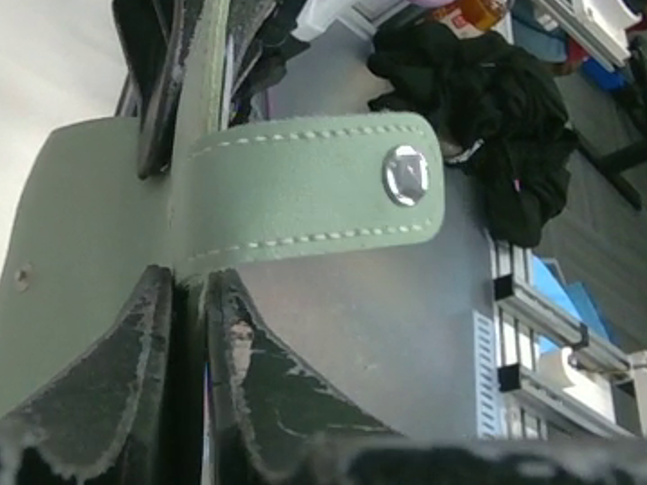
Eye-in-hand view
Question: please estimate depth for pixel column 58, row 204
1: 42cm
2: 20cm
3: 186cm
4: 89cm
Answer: 2: 20cm

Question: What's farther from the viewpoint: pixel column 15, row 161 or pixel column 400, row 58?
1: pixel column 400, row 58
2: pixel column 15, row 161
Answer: 1: pixel column 400, row 58

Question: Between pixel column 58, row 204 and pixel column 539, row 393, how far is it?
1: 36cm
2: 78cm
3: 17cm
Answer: 2: 78cm

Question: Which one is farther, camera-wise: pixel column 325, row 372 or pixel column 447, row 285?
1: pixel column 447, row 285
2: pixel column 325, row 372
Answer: 1: pixel column 447, row 285

